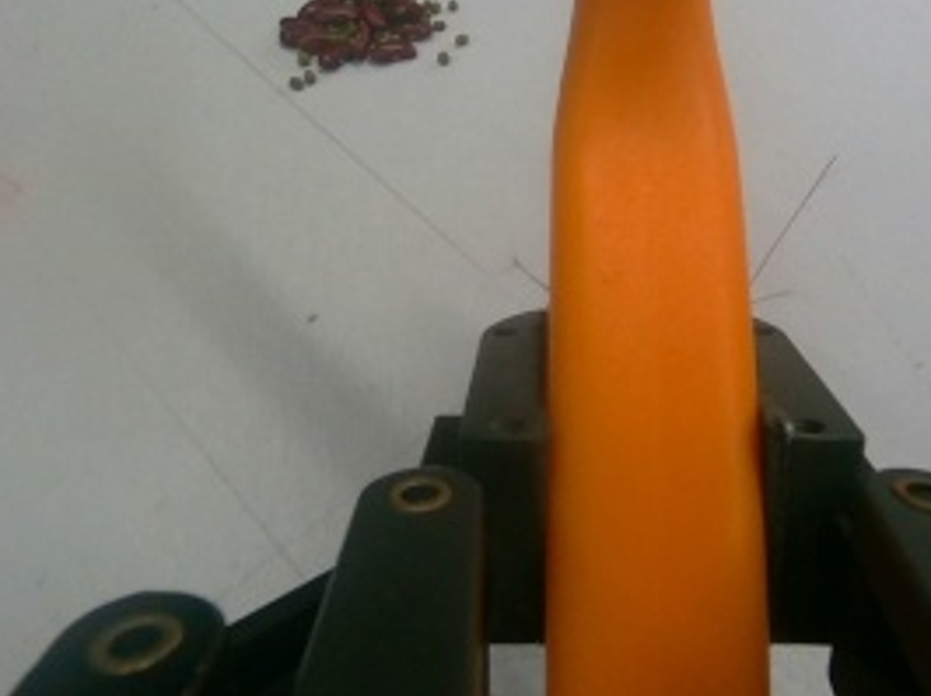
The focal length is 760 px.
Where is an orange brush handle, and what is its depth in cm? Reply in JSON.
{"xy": [656, 634], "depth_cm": 7.4}
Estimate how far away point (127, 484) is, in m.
0.190
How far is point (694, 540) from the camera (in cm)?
7.7
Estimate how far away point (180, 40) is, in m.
0.278
